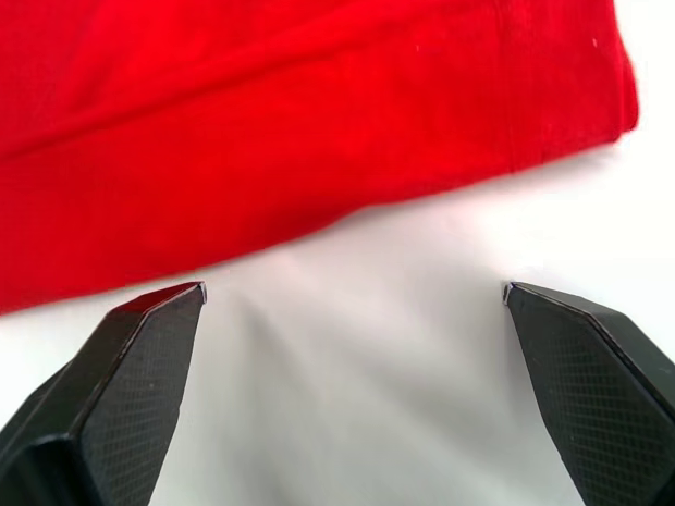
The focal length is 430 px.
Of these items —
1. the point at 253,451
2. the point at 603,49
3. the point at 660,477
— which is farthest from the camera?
the point at 253,451

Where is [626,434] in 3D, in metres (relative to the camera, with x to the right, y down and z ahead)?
(0.042, 0.027, 0.062)

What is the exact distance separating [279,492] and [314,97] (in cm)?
10.8

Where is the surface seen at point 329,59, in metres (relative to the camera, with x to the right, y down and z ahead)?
(-0.002, -0.051, 0.112)

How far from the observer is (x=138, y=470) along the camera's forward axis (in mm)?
67

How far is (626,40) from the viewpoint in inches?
3.60

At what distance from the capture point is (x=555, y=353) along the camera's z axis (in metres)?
0.08

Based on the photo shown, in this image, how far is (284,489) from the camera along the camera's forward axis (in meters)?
0.12

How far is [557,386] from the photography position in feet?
0.26

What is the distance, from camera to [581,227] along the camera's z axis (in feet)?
0.32

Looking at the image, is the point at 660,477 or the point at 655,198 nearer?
the point at 660,477

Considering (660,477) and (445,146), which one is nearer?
(660,477)

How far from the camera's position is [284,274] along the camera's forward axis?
0.12 m

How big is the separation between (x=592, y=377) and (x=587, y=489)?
19mm

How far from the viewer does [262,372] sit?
0.398 feet

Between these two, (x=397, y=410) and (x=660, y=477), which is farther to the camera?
(x=397, y=410)

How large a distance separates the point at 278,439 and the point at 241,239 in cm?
5.7

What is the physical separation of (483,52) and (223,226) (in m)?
0.08

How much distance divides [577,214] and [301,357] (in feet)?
0.26

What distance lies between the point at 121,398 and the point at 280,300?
62mm

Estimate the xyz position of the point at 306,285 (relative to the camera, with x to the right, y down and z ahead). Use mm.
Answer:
(-9, 9, 118)

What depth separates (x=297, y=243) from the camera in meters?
0.12

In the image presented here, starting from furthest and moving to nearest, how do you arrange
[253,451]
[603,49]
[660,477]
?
[253,451] > [603,49] > [660,477]
